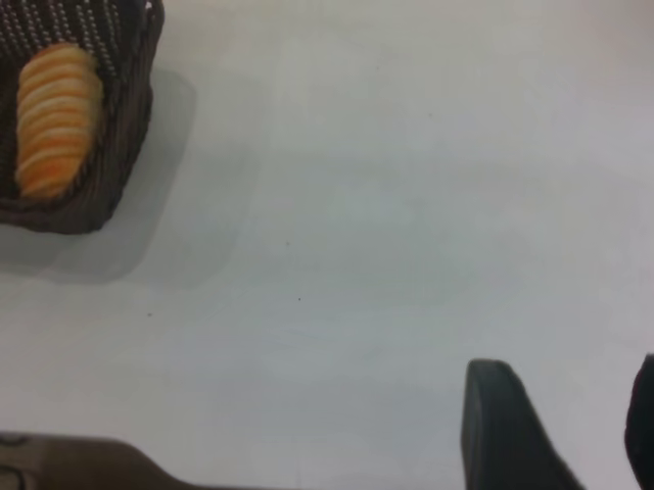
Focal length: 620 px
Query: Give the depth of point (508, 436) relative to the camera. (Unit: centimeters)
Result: 9
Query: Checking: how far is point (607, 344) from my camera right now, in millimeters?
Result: 430
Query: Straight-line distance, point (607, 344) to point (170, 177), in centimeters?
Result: 34
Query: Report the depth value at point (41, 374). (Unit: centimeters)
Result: 42
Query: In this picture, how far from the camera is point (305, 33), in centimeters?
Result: 55
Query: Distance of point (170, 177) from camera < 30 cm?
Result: no
